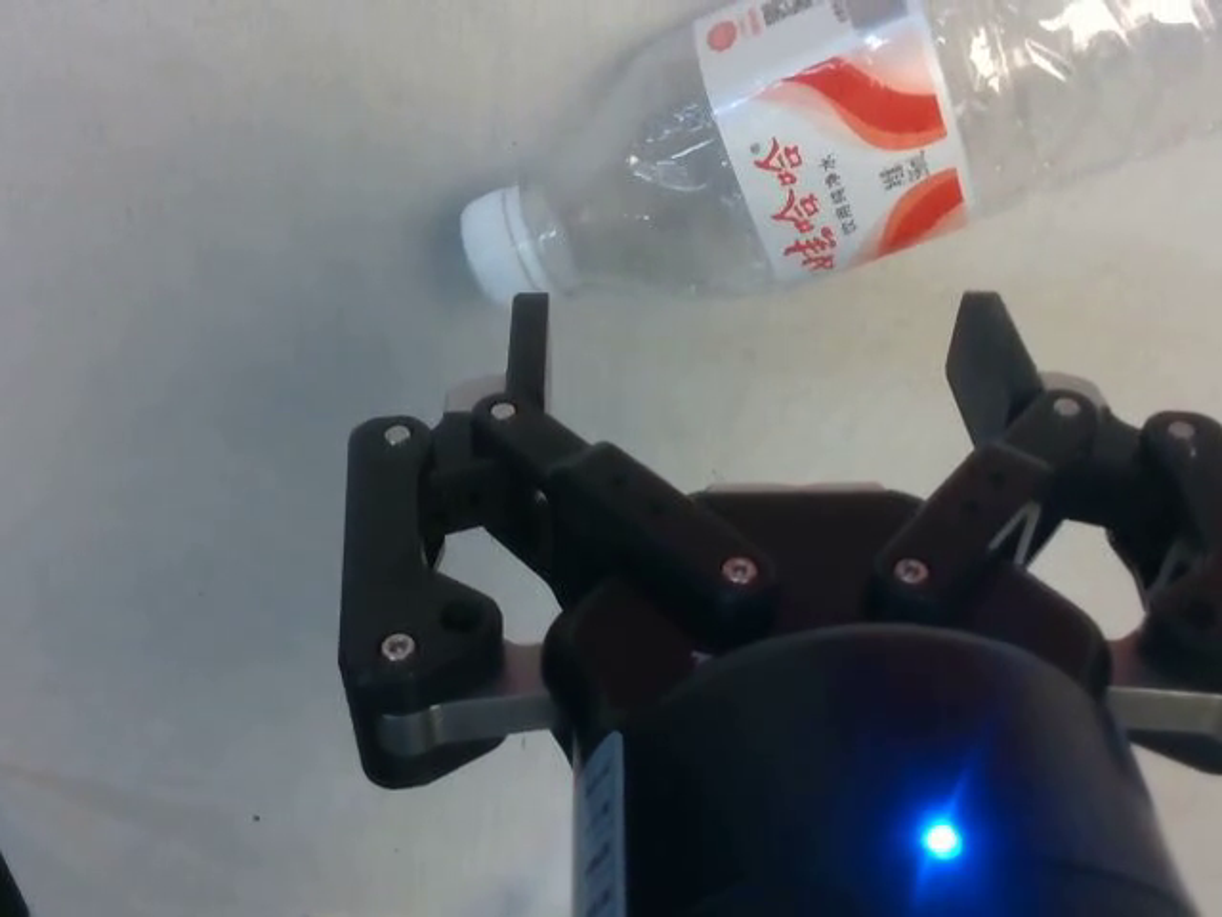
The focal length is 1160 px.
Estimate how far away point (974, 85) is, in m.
0.251
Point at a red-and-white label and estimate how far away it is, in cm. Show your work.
Location: (829, 96)
Edges: (730, 154), (946, 89)
Apparent span = sqrt((946 - 730)**2 + (154 - 89)**2) = 226 px
True span ~ 4.8 cm
Depth = focal length * true span / apparent span = 1160 * 4.8 / 226 = 24.6 cm
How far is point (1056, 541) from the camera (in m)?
0.422
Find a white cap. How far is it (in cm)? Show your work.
Location: (499, 243)
Edges: (469, 259), (531, 239)
Apparent span = sqrt((531 - 469)**2 + (259 - 239)**2) = 65 px
True span ~ 1.7 cm
Depth = focal length * true span / apparent span = 1160 * 1.7 / 65 = 30.3 cm
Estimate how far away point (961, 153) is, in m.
0.260
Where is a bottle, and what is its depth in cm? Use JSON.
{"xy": [791, 142], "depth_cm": 26.0}
